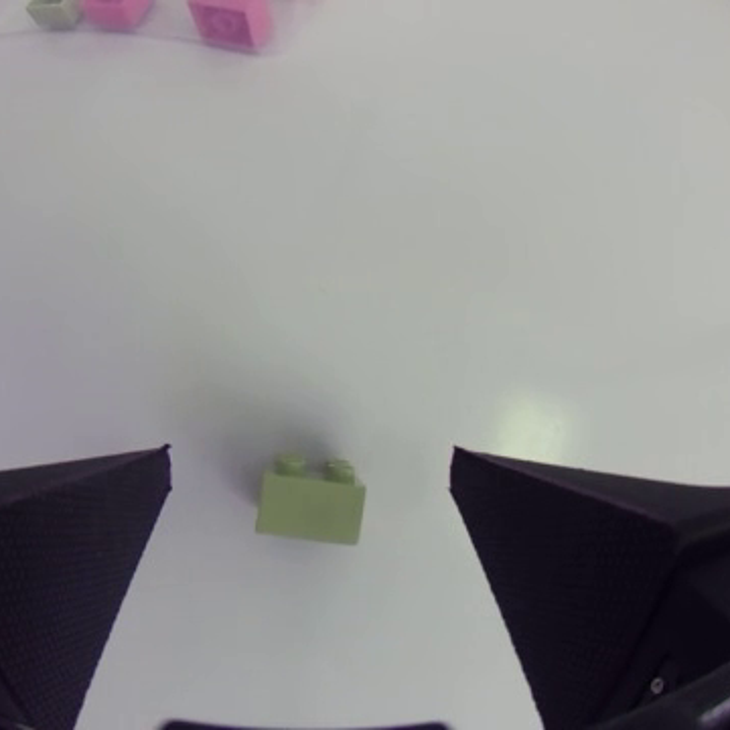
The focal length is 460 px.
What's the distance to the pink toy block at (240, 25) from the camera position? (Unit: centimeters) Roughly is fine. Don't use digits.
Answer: Seventeen centimetres.
